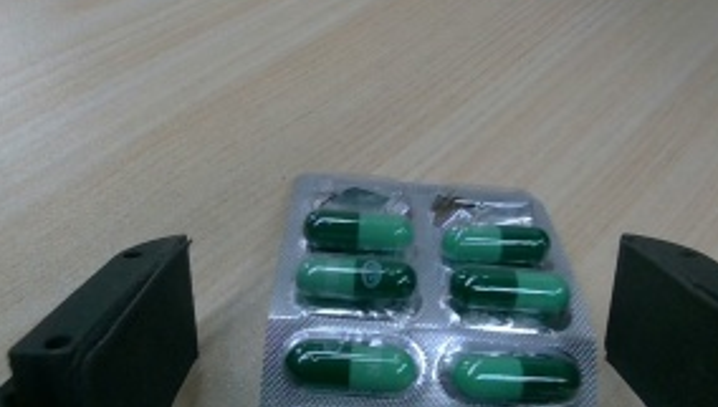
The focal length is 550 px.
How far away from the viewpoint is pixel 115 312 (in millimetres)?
67

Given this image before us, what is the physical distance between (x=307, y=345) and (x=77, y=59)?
0.112 meters

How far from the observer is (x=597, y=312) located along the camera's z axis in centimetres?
11.9

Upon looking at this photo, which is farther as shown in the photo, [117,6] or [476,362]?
[117,6]

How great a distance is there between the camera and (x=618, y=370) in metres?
0.089

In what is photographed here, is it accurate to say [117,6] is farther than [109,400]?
Yes

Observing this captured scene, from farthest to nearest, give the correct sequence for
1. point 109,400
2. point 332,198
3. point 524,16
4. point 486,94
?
point 524,16 > point 486,94 > point 332,198 > point 109,400

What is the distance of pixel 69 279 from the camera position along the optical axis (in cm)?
11.3

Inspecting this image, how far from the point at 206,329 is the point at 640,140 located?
4.79 inches

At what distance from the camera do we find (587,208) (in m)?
0.134

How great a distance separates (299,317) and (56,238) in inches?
2.58

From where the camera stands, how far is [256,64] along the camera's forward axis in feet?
0.499

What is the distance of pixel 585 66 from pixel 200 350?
13.2 centimetres

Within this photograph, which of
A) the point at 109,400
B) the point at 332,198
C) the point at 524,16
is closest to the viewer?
the point at 109,400

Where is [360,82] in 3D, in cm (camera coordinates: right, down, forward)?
(0.0, -3.3, 15.2)

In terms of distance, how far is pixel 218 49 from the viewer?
15.4cm

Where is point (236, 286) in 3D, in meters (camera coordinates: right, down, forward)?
(-0.026, 0.018, 0.116)

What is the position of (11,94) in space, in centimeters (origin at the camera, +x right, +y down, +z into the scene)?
(-8.8, -2.8, 13.9)

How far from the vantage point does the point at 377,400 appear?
0.088m

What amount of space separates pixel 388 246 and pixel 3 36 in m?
0.124

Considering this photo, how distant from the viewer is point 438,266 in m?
0.103

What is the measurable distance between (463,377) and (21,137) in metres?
0.117

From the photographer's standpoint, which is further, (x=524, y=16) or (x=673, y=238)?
(x=524, y=16)
